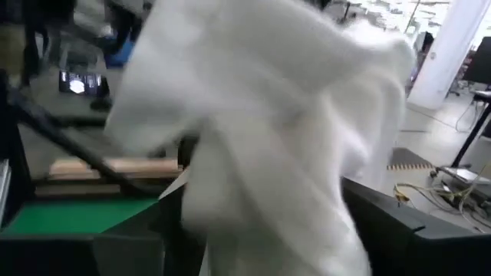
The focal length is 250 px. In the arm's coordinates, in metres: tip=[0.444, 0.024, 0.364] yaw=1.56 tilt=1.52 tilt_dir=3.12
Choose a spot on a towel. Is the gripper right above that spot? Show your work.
Towel: at (268, 115)
Going straight down, the gripper lands at: (273, 181)
Error right in the image ~ -0.009 m
Error up in the image ~ -0.013 m, after correcting for the viewing angle (in raw pixels, the point is above the landing spot)
Image right, in the arm's axes = (cos(yaw), sin(yaw)) = (cos(1.56), sin(1.56)) = (0.011, 1.000)
Image up, in the arm's axes = (-sin(yaw), cos(yaw)) = (-1.000, 0.011)
Move = error right * image right + error up * image up = -0.009 * (0.011, 1.000) + (-0.013) * (-1.000, 0.011) = (0.013, -0.009) m
New position = tip + move = (0.444, 0.024) + (0.013, -0.009) = (0.457, 0.015) m
Length of the move = sqrt(0.013**2 + (-0.009)**2) = 0.016 m
Lined up (within 0.02 m)? 0.016 < 0.02, so yes
